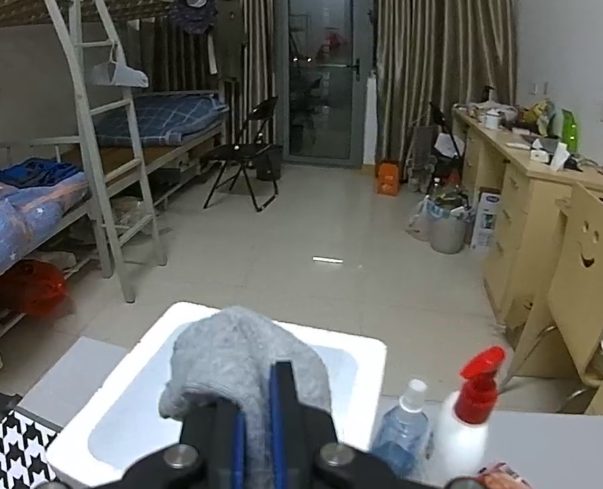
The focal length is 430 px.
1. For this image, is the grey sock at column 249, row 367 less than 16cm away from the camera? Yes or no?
yes
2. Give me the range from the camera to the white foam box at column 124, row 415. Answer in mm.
246mm
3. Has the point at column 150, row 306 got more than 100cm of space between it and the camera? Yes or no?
yes
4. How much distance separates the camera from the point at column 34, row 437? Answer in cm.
36.0cm
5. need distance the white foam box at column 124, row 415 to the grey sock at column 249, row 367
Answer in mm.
189mm
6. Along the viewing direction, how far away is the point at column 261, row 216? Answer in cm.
285.0cm
